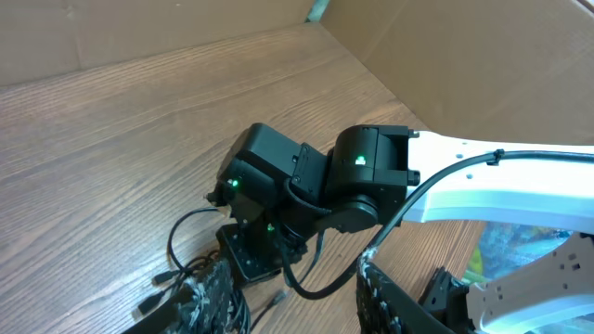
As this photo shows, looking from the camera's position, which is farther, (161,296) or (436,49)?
(436,49)

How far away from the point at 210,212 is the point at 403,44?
72.8 cm

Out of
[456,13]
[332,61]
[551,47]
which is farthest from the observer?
[332,61]

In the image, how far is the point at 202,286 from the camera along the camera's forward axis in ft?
0.237

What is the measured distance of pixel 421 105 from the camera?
3.014 feet

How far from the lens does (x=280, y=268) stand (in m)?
0.343

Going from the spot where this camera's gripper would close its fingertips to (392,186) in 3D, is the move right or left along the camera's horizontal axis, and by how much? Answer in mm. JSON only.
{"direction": "right", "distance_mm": 72}

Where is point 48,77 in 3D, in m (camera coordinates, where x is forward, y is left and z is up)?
(0.528, 0.441, 0.159)

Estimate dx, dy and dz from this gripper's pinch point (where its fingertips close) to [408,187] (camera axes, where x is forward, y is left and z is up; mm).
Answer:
(137, -86, 18)

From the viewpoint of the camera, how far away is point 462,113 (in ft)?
2.792

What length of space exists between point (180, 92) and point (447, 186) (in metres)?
0.566

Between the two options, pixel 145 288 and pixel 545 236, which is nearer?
pixel 145 288

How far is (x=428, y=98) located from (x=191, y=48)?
0.671m

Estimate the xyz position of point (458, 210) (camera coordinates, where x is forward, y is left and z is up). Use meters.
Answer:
(0.239, -0.128, -0.034)

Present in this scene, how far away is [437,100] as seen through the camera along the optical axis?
0.880m

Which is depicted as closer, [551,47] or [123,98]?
[123,98]

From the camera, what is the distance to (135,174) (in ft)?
1.631

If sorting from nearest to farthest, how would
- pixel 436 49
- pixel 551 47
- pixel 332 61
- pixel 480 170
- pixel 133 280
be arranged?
pixel 480 170 → pixel 133 280 → pixel 551 47 → pixel 436 49 → pixel 332 61

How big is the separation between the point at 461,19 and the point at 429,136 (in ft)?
2.235

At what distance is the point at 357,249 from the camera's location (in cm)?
59.6

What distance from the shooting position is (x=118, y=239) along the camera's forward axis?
436mm

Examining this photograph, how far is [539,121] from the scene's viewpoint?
0.738 metres

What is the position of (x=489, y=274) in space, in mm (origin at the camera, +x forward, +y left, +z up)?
(1040, -666, -371)

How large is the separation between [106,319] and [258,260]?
0.228 m

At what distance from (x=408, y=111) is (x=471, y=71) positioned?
0.205 meters

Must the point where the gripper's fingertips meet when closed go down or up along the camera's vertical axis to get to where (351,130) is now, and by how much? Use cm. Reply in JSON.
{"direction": "up", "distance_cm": 6.7}

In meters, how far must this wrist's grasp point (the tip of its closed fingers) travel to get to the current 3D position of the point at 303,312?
0.441
